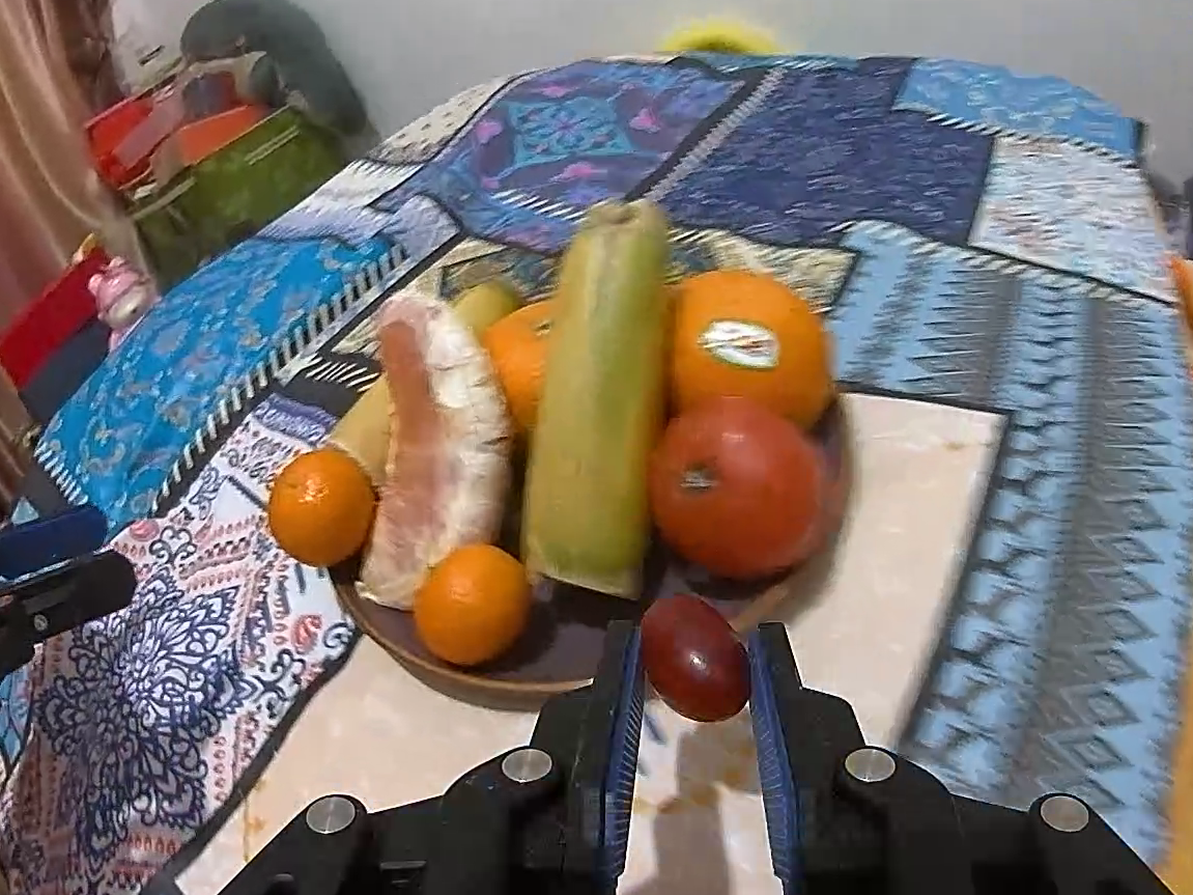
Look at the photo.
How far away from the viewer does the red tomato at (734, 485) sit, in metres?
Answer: It's about 0.158 m away.
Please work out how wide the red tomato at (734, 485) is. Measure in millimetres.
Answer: Close to 50 mm.
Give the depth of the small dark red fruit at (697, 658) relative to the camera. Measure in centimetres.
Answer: I'd say 11.2 cm.
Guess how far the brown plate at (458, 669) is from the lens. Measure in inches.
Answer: Around 6.4 in.
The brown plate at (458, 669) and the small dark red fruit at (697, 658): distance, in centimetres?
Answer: 8.4 cm
